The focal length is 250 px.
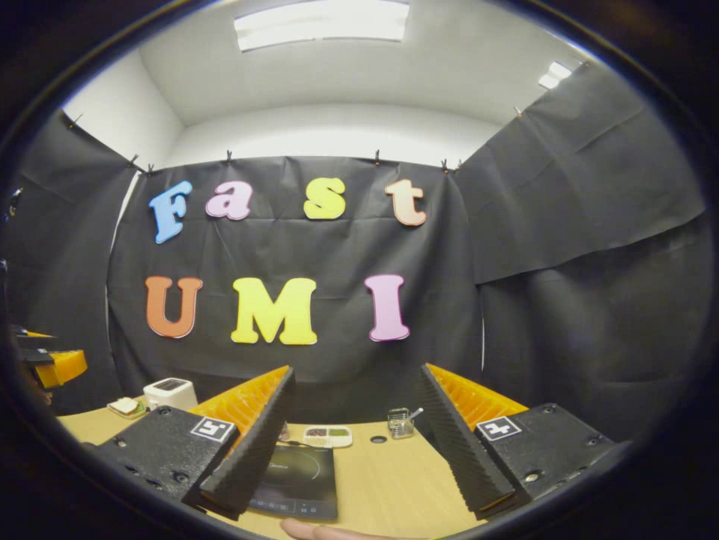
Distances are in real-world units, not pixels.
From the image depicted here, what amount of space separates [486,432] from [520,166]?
1075mm

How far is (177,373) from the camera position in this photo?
748 mm

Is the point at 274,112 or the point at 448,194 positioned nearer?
the point at 448,194

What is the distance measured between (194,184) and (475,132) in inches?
97.20

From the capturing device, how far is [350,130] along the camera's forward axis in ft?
5.405

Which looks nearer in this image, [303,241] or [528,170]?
[528,170]

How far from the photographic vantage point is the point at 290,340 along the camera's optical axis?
36.10 inches

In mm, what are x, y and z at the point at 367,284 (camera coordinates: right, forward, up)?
(33, 1002, -69)

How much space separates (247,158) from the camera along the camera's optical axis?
3.781ft

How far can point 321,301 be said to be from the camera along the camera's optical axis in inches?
38.83

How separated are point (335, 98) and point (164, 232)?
2.166 m

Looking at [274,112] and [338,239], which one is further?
[274,112]

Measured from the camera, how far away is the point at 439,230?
3.625 ft

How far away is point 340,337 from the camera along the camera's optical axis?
935 mm

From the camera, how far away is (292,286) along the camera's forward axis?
0.988 m

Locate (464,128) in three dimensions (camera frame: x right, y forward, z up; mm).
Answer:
(1050, 1811, 1591)

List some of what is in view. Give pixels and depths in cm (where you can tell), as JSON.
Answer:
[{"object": "small white divided dish", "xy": [327, 436], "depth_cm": 62.4}, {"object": "cooktop", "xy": [296, 472]}]

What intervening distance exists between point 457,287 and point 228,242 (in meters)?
1.066
